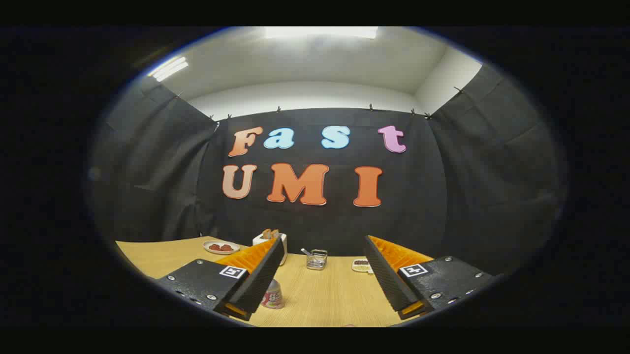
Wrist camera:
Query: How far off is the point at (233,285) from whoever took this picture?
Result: About 53 mm.
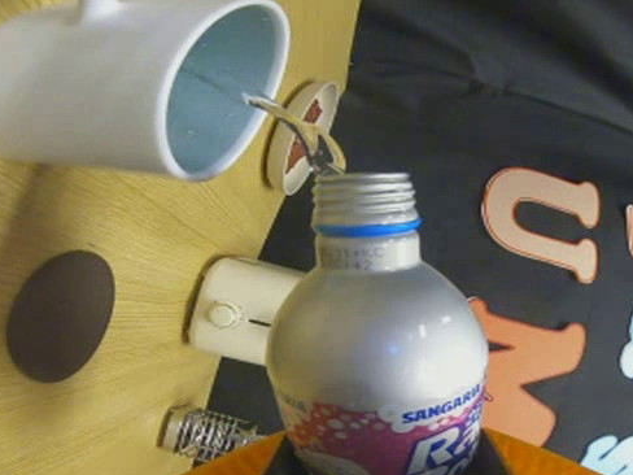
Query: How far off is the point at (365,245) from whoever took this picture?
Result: About 103 mm.
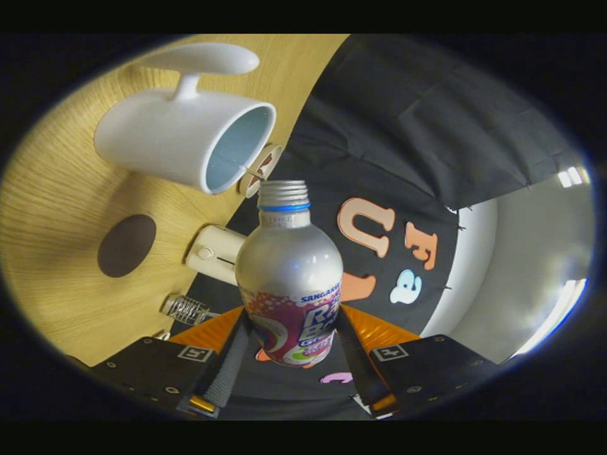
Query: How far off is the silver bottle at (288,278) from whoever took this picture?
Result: About 97 mm.
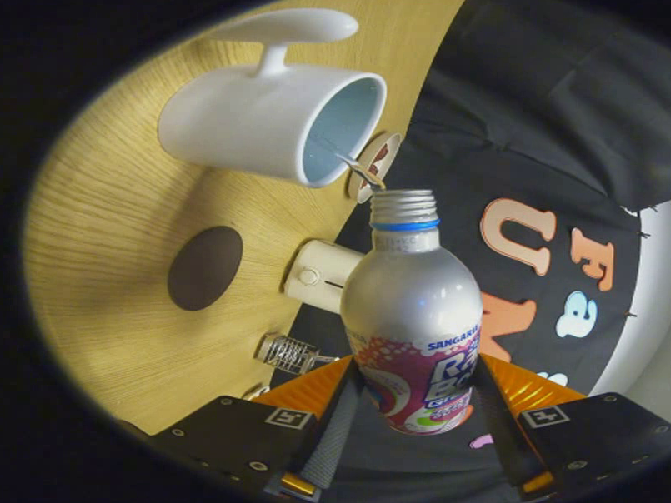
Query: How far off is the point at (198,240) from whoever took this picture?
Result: About 186 mm.
